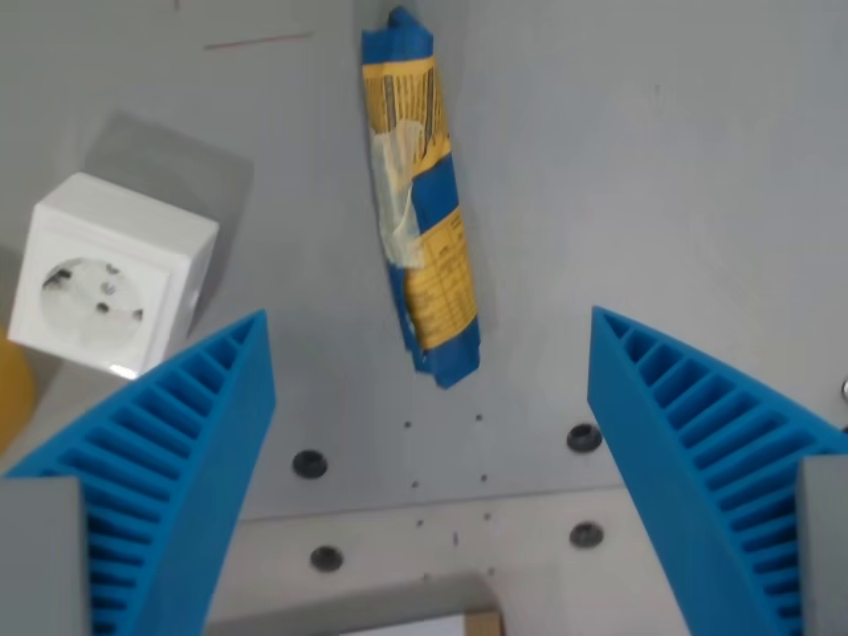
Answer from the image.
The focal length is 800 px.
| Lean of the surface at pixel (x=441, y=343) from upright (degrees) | 66 |
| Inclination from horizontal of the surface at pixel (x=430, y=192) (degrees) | 48 |
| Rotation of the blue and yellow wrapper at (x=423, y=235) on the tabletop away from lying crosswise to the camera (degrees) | 81 |
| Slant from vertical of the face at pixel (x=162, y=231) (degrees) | 1 |
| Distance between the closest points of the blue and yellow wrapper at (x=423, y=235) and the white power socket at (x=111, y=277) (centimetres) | 7.2 |
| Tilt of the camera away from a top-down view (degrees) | 24 |
